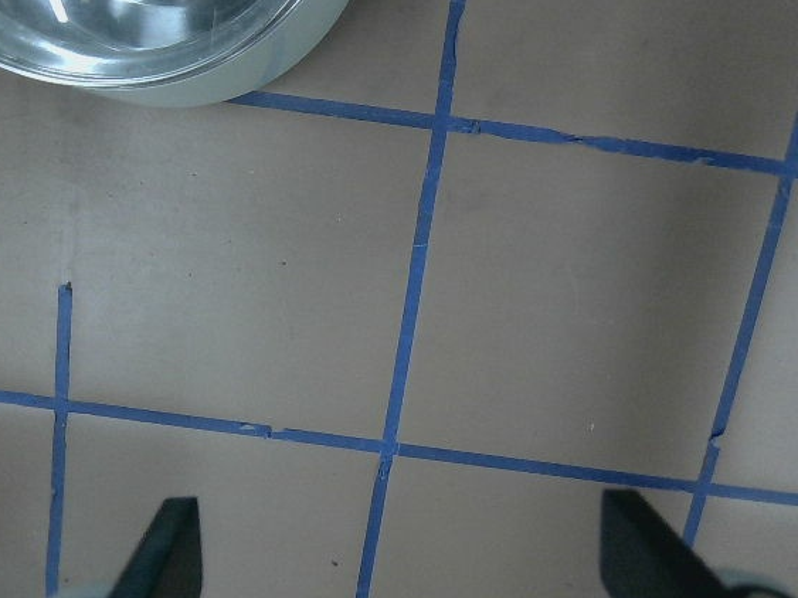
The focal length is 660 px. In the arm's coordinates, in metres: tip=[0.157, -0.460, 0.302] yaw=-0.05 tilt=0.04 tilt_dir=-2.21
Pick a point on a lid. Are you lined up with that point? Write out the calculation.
Lid: pixel (94, 7)
Going straight down, the gripper lands at: (376, 287)
Offset right in the picture ≈ -0.161 m
Offset up in the picture ≈ 0.178 m
Picture right, in the arm's axes = (cos(yaw), sin(yaw)) = (cos(-0.05), sin(-0.05)) = (0.999, -0.050)
Picture up, in the arm's axes = (-sin(yaw), cos(yaw)) = (0.050, 0.999)
Move = offset right · picture right + offset up · picture up = -0.161 · (0.999, -0.050) + 0.178 · (0.050, 0.999) = (-0.152, 0.186) m
Goal = tip + move = (0.157, -0.460) + (-0.152, 0.186) = (0.005, -0.274) m
Distance to move = √((-0.152)² + 0.186²) = 0.240 m
Lined up (within 0.02 m)? 0.240 ≥ 0.02, so no
